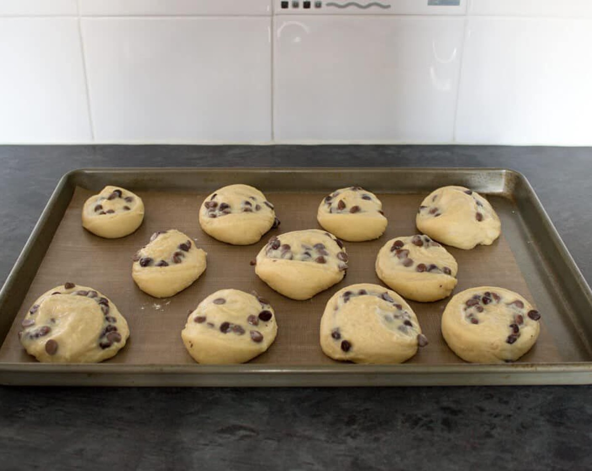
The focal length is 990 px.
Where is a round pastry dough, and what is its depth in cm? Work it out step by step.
Location: (72, 326)
Endpoints: (23, 326), (127, 326)
Size in pixels = 127 - 23 = 104 px
Real size: about 8.5 cm
Depth = focal length * real size / size in pixels = 990 * 8.5 / 104 = 80.9 cm
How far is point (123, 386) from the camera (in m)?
0.774
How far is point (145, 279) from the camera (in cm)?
86.2
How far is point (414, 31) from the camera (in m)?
1.001
